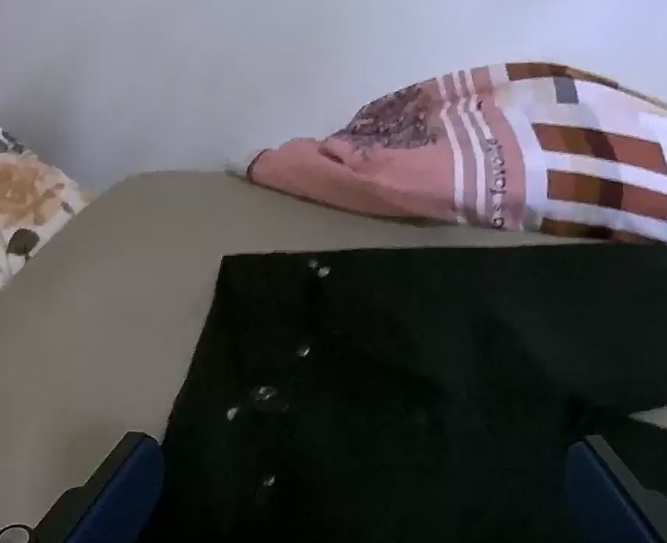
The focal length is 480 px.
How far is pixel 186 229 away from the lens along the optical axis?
0.554 metres

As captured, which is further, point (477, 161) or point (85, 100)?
point (85, 100)

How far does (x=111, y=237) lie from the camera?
1.811 ft

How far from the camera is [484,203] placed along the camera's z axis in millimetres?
479

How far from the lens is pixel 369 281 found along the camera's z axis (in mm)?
425

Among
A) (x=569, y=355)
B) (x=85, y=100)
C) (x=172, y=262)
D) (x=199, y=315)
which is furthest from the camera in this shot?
(x=85, y=100)

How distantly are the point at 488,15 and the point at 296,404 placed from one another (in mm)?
555

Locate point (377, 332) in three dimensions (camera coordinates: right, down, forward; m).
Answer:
(0.035, 0.048, 0.375)

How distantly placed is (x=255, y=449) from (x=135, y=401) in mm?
120

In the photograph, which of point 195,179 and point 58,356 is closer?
point 58,356

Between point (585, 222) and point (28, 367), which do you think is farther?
point (585, 222)

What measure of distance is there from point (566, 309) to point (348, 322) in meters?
0.191

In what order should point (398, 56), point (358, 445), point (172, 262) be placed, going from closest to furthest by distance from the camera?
point (358, 445)
point (172, 262)
point (398, 56)

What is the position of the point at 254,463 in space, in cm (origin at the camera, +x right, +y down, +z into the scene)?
(-5.2, 12.2, 28.4)

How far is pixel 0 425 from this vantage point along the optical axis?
0.324 m

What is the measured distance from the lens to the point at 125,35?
673mm

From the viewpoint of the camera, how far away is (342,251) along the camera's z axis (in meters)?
0.461

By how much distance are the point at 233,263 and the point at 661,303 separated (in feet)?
1.368

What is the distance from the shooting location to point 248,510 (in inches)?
10.07

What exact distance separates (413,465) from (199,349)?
0.199 m

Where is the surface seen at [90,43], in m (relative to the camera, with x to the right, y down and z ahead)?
(-0.430, -0.402, 0.688)

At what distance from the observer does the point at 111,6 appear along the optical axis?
2.114ft

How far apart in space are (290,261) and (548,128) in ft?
1.076
